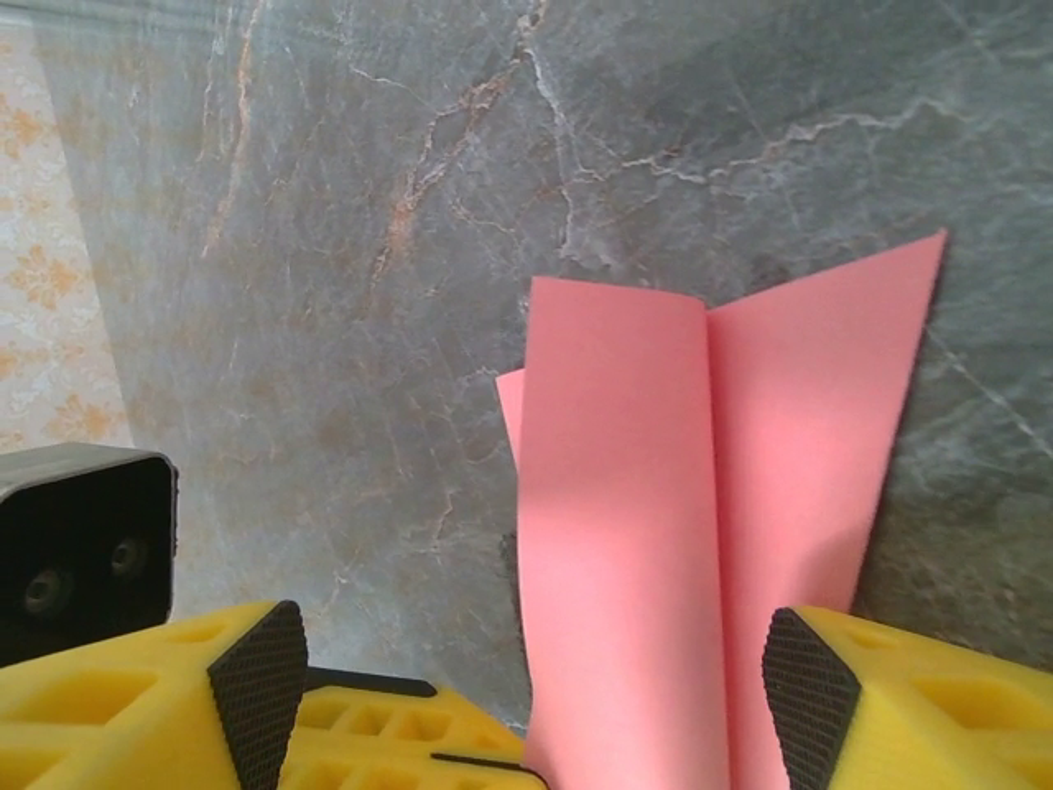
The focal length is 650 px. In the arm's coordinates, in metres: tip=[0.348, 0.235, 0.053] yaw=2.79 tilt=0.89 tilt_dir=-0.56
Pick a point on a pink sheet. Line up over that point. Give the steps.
Pink sheet: pixel (810, 354)
Where the gripper would land: (599, 597)
Error right in the picture ~ 0.018 m
Error up in the picture ~ 0.040 m
Picture right, in the arm's axes = (cos(yaw), sin(yaw)) = (cos(2.79), sin(2.79)) = (-0.939, 0.344)
Picture up, in the arm's axes = (-sin(yaw), cos(yaw)) = (-0.344, -0.939)
Move = error right * picture right + error up * picture up = 0.018 * (-0.939, 0.344) + 0.040 * (-0.344, -0.939) = (-0.031, -0.031) m
Goal = tip + move = (0.348, 0.235) + (-0.031, -0.031) = (0.317, 0.204) m
Length of the move = sqrt((-0.031)**2 + (-0.031)**2) = 0.044 m
Lined up before moving (within 0.02 m)? 0.044 >= 0.02, so no
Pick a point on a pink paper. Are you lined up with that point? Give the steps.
Pink paper: pixel (622, 427)
Where the gripper would land: (599, 597)
Error right in the picture ~ 0.002 m
Error up in the picture ~ 0.029 m
Picture right, in the arm's axes = (cos(yaw), sin(yaw)) = (cos(2.79), sin(2.79)) = (-0.939, 0.344)
Picture up, in the arm's axes = (-sin(yaw), cos(yaw)) = (-0.344, -0.939)
Move = error right * picture right + error up * picture up = 0.002 * (-0.939, 0.344) + 0.029 * (-0.344, -0.939) = (-0.012, -0.027) m
Goal = tip + move = (0.348, 0.235) + (-0.012, -0.027) = (0.336, 0.208) m
Length of the move = sqrt((-0.012)**2 + (-0.027)**2) = 0.030 m
Lined up (within 0.02 m)? 0.030 >= 0.02, so no
